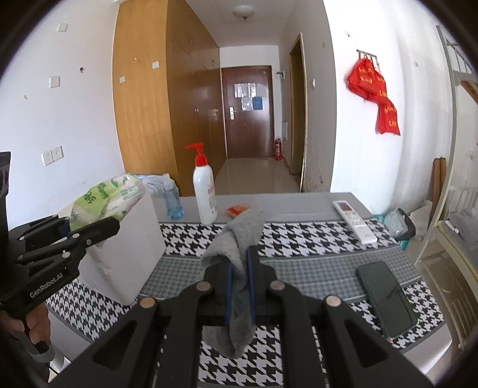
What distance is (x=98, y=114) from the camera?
3.414 ft

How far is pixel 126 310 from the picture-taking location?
0.750ft

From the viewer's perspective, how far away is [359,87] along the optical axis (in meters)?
0.857

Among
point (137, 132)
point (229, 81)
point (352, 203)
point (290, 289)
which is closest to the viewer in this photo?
point (290, 289)

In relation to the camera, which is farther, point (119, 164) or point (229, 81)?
point (229, 81)

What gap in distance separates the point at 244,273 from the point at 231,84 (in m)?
3.921

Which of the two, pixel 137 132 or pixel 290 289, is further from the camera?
pixel 137 132

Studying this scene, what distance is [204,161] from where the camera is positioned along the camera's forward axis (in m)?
0.402

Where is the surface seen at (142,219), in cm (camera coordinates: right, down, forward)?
(-17.1, 2.9, 29.3)

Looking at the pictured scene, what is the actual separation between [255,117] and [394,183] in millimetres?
2951

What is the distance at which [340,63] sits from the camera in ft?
2.815

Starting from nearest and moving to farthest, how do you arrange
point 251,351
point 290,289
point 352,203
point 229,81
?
1. point 290,289
2. point 251,351
3. point 352,203
4. point 229,81

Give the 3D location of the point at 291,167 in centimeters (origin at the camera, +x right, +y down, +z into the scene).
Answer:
(84.2, -57.6, 283.2)

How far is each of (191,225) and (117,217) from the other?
0.309m

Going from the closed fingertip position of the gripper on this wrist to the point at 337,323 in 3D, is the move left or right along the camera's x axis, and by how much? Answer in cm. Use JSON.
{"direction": "right", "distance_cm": 3.5}

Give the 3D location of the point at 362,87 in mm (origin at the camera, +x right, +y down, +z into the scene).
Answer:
(828, -781, 834)

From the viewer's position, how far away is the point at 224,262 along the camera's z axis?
0.321ft

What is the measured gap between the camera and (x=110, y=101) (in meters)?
1.136

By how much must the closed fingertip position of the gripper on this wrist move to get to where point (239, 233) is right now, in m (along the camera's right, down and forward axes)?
(-0.001, -0.015, 0.001)

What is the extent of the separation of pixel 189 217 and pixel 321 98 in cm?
148.7

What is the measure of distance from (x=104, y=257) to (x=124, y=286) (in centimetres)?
6.8

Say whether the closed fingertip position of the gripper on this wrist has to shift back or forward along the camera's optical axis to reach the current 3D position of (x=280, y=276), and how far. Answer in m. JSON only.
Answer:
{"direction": "forward", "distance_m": 0.168}

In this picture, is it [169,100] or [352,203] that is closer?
[352,203]

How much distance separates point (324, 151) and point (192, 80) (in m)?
1.551

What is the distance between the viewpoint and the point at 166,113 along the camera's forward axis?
124.6 cm

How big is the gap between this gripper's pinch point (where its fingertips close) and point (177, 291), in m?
0.216

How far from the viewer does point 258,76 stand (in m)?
3.030
